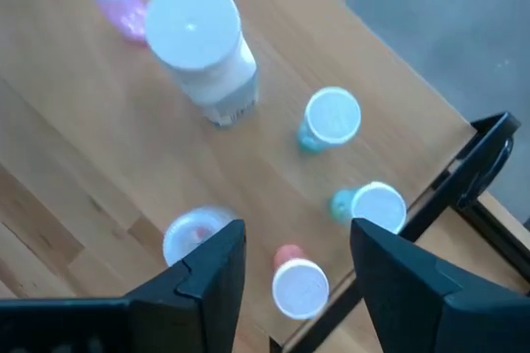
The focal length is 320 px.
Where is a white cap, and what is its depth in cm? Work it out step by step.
Position in the image: (300, 289)
Edges: (300, 259), (300, 319)
Span in pixels = 319 - 259 = 60 px
True span ≈ 2.7 cm
Distance = focal length × true span / span in pixels = 320 × 2.7 / 60 = 14.4 cm
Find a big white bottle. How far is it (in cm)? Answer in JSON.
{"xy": [193, 34], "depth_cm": 12.7}
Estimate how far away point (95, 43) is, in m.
0.209
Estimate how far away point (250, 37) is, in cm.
21.3
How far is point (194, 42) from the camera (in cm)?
12.7
